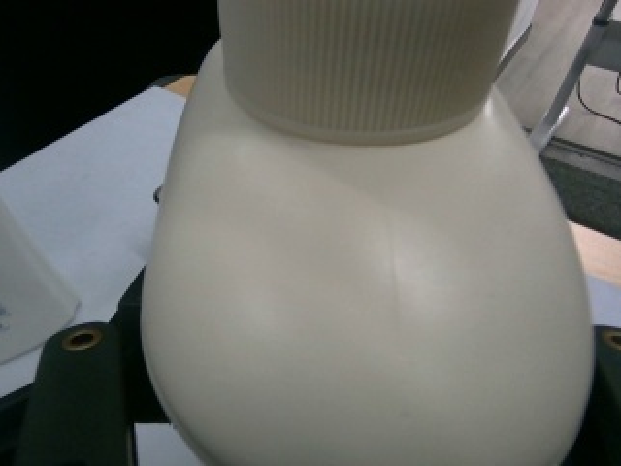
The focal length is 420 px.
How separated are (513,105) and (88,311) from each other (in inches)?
71.00

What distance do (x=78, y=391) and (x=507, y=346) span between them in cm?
6.5

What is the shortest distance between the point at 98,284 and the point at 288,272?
357mm

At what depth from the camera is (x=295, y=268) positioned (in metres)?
0.061

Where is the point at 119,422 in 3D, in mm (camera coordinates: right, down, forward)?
(-28, 28, 60)

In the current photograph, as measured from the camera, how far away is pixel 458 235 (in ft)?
0.211

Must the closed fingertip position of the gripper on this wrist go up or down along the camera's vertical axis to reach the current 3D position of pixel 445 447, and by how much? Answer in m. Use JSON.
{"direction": "down", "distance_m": 0.021}

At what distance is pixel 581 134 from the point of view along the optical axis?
159.9 centimetres

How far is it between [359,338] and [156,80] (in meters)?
1.748

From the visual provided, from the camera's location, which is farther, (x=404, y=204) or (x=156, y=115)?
(x=156, y=115)

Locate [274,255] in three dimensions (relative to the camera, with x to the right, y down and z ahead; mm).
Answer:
(-5, 3, 62)

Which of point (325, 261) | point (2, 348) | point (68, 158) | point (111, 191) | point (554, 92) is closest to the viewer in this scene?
point (325, 261)

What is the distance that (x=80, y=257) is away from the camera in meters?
0.384

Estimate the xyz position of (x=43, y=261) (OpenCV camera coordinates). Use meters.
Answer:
(-0.199, 0.021, 0.301)

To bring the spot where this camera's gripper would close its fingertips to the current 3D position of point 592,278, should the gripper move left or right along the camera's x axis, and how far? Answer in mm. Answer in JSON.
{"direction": "right", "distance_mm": 240}

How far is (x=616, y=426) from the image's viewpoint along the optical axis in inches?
2.58

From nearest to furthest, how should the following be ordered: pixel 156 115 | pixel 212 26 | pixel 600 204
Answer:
pixel 156 115 < pixel 600 204 < pixel 212 26

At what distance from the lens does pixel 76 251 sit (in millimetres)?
388

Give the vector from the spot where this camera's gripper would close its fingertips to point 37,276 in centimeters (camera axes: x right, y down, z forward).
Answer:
(-19.9, 2.5, 17.9)

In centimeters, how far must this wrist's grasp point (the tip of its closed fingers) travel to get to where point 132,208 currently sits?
36.7

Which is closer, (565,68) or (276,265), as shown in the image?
(276,265)

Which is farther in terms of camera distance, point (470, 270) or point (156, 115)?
point (156, 115)

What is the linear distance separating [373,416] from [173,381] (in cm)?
3.0

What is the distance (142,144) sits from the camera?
501mm

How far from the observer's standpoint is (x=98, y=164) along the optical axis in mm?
475

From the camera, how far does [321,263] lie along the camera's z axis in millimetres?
61
